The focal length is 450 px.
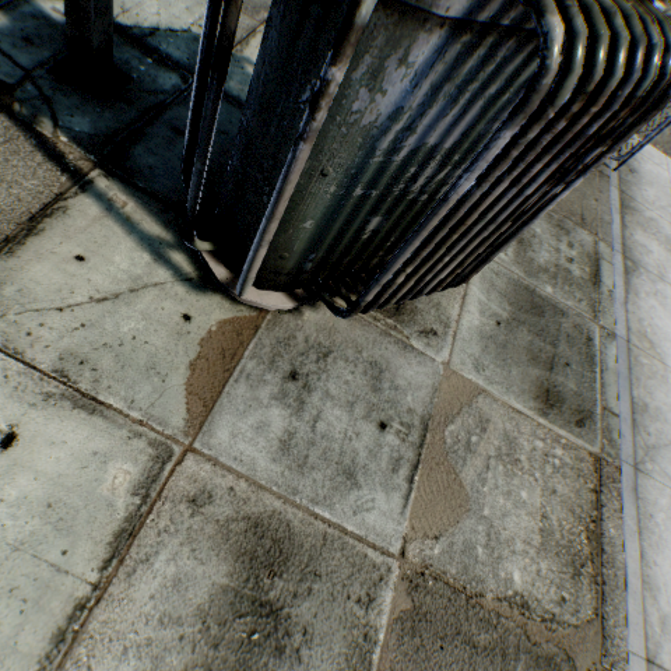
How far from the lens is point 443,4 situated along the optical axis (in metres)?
2.25

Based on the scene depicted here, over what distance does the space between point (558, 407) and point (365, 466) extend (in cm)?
260

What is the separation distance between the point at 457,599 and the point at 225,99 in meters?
5.74

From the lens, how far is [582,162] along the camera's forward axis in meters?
3.36

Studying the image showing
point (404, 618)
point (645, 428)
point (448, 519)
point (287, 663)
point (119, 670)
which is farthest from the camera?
point (645, 428)

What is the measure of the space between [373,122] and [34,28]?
4475mm

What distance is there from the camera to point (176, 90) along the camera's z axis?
5142mm

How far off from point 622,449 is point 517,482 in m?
1.68

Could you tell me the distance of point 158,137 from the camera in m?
4.66

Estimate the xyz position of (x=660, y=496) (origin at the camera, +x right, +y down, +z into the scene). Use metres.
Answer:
(3.49, 1.77, 5.12)

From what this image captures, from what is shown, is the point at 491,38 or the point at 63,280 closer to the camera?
the point at 491,38

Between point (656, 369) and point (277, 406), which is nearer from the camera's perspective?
point (277, 406)

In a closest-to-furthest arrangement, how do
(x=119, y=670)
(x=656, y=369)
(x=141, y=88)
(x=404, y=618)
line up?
(x=119, y=670) < (x=404, y=618) < (x=141, y=88) < (x=656, y=369)

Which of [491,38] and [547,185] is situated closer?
[491,38]

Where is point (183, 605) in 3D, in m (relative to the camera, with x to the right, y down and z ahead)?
(-0.99, 1.76, 2.74)

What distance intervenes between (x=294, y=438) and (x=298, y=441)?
4cm

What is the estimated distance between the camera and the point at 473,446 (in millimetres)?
4387

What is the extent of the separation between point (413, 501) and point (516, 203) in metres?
2.47

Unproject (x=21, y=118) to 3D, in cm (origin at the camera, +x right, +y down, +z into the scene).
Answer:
(-297, -204, 406)

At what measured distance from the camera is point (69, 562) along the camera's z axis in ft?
8.49

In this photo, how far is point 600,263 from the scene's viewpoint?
709 cm

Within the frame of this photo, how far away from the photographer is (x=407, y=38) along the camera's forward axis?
7.69 ft

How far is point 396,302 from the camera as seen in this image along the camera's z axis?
4.27 meters
